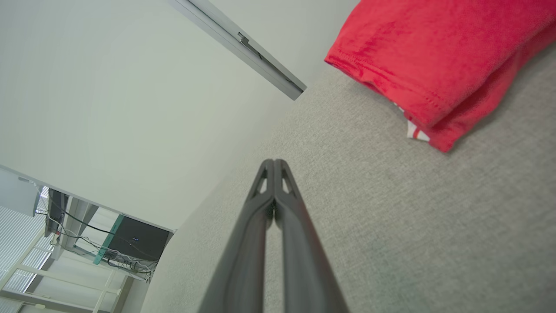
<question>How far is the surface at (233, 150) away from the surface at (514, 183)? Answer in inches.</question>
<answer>Roughly 31.2 inches.</answer>
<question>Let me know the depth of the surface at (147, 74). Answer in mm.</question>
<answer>649 millimeters from the camera.</answer>
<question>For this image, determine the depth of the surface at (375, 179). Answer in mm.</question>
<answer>About 171 millimeters.</answer>
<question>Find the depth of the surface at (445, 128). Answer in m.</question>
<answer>Estimated at 0.130 meters.</answer>
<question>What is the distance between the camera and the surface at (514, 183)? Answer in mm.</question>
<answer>Depth: 105 millimeters.</answer>
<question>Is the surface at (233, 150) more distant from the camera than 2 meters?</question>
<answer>No.</answer>
